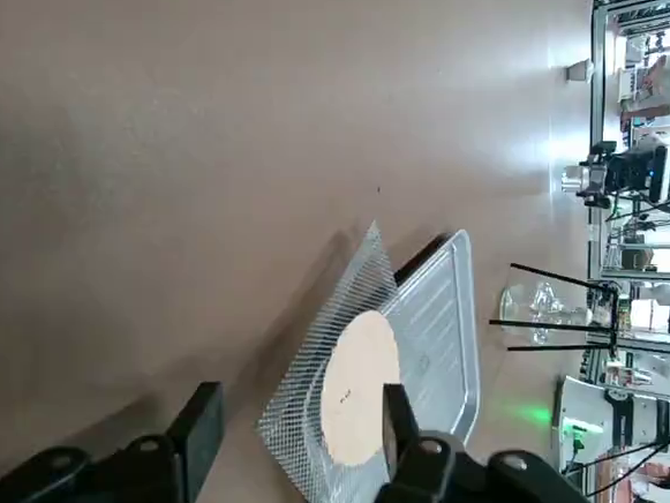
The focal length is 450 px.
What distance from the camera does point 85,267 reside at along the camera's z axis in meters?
0.13

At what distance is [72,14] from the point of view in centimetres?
12.6

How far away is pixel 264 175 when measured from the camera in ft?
0.64

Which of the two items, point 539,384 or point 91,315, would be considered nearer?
point 91,315

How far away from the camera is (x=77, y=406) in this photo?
0.13 metres

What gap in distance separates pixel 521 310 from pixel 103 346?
51.1 cm

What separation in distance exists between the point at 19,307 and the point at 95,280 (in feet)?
0.07

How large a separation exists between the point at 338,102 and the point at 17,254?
0.17 m

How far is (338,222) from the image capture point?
24.6 cm

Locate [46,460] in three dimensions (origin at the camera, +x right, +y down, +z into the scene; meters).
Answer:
(-0.064, 0.046, 0.096)

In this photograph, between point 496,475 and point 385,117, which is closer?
point 496,475

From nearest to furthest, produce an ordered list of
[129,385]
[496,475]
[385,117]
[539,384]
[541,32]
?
1. [496,475]
2. [129,385]
3. [385,117]
4. [541,32]
5. [539,384]

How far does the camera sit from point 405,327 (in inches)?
12.55

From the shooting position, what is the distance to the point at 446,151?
0.38m

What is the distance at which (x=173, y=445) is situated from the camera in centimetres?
10.7

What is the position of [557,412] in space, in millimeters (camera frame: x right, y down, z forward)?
(507, 367, 1014)

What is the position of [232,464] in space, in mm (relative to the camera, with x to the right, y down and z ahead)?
(-43, 89, 184)

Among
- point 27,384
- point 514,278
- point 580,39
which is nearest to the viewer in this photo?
point 27,384

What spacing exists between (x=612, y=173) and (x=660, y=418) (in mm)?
525

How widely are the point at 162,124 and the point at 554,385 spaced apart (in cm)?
107.9

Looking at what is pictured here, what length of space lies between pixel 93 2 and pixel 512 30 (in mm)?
552

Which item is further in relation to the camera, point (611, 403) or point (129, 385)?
point (611, 403)

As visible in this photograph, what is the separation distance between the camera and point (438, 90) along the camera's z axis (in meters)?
0.36
